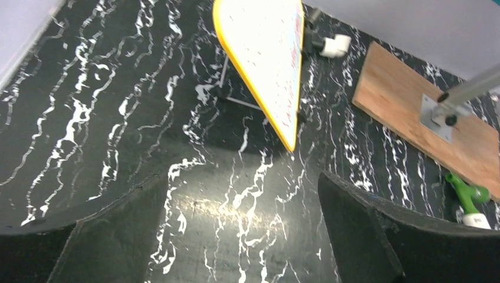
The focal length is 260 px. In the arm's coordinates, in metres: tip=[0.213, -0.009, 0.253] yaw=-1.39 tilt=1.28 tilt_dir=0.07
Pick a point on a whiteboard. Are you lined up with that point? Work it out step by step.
Whiteboard: at (259, 25)
Where the gripper would land if lowered straight down: (184, 217)
Offset right in the picture ≈ 0.049 m
Offset up in the picture ≈ 0.212 m
Picture right, in the arm's axes = (cos(yaw), sin(yaw)) = (cos(-1.39), sin(-1.39)) = (0.180, -0.984)
Picture up, in the arm's axes = (-sin(yaw), cos(yaw)) = (0.984, 0.180)
Move = offset right × picture right + offset up × picture up = 0.049 × (0.180, -0.984) + 0.212 × (0.984, 0.180) = (0.217, -0.010) m
Target = tip + move = (0.213, -0.009) + (0.217, -0.010) = (0.430, -0.019) m
Length of the move = √(0.217² + (-0.010)²) = 0.217 m
Lined up (within 0.02 m)? 0.217 ≥ 0.02, so no
